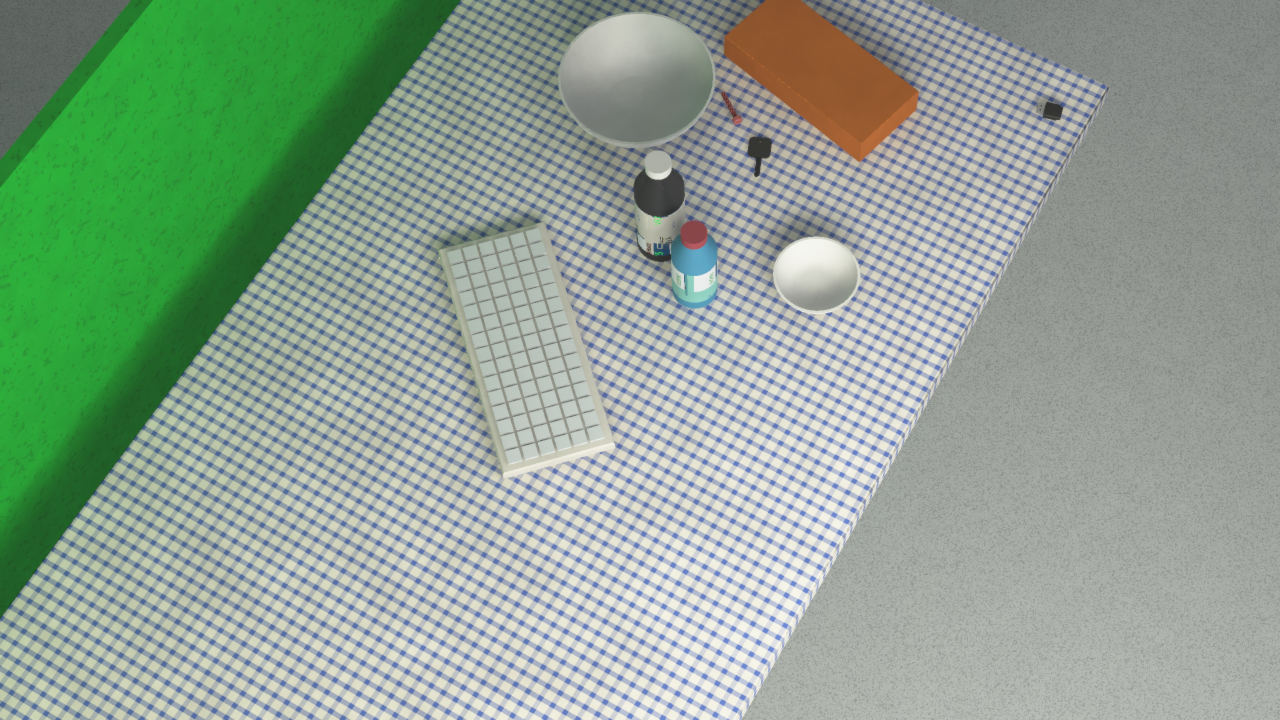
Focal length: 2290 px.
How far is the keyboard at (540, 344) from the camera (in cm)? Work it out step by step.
Physical size ≈ 12.8 cm
Edges: (471, 364), (579, 333)
Size in pixels = √((579 − 471)² + (364 − 333)²) = 112 px
Depth = focal length × physical size / size in pixels = 2290 × 12.8 / 112 = 261.7 cm
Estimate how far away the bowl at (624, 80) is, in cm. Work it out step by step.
Physical size ≈ 18.7 cm
Edges: (558, 80), (714, 80)
Size in pixels = 714 − 558 = 156 px
Depth = focal length × physical size / size in pixels = 2290 × 18.7 / 156 = 274.5 cm
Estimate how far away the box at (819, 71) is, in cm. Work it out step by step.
Physical size ≈ 23.0 cm
Edges: (748, 15), (893, 130)
Size in pixels = √((893 − 748)² + (130 − 15)²) = 185 px
Depth = focal length × physical size / size in pixels = 2290 × 23.0 / 185 = 284.7 cm
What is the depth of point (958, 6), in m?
3.606
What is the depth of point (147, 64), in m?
2.427
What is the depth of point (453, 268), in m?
2.669
